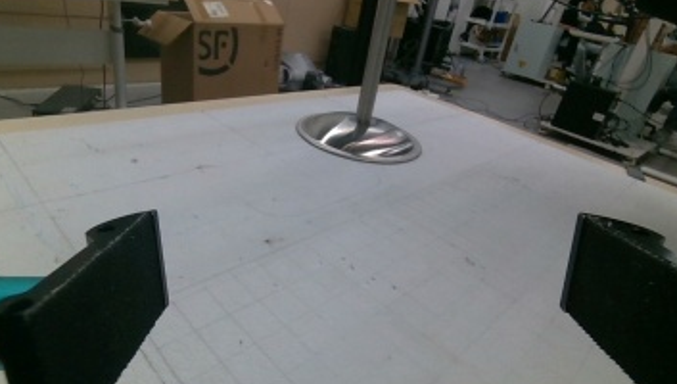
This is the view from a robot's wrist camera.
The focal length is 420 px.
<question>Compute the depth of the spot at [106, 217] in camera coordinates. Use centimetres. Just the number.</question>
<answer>27.6</answer>
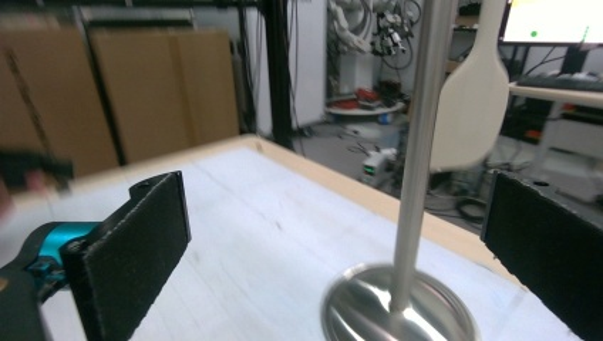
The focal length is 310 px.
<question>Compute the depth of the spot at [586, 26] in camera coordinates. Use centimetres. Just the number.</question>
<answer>123.3</answer>
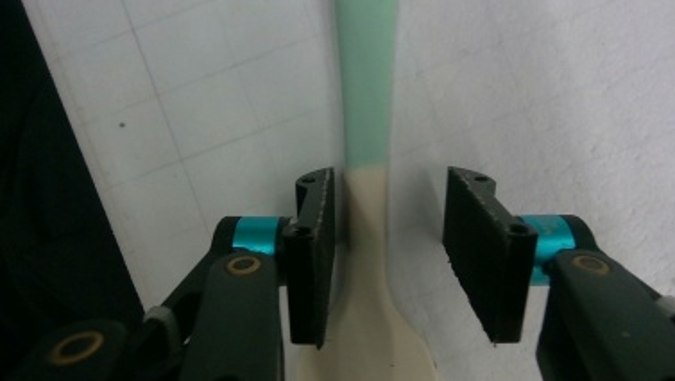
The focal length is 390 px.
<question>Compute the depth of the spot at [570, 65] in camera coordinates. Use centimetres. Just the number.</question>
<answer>10.4</answer>
